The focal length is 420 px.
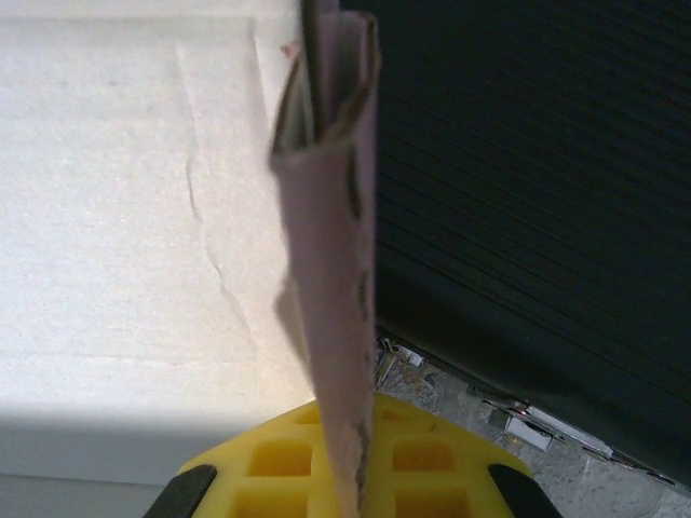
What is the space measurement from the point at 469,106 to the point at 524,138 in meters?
0.015

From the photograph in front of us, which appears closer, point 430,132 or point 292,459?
point 292,459

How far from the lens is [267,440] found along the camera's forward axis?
7.2 centimetres

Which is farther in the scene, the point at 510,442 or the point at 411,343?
the point at 510,442

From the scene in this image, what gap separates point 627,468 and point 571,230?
10.6 centimetres

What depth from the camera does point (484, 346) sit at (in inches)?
3.69

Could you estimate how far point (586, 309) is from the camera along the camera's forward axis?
9.2 cm

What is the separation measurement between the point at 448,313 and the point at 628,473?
0.112m

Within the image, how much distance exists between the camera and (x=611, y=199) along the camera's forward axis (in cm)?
9.8

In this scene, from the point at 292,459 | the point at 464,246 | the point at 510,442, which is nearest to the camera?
the point at 292,459

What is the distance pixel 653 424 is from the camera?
0.088 m

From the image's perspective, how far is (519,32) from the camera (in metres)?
0.107

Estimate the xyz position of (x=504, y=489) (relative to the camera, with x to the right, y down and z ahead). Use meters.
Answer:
(0.021, 0.031, 0.057)

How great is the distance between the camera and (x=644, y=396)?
0.088 meters

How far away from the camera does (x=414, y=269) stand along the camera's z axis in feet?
0.308

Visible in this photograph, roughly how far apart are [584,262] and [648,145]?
0.116 ft

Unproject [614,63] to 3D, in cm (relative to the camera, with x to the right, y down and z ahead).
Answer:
(6.8, -5.0, 10.6)
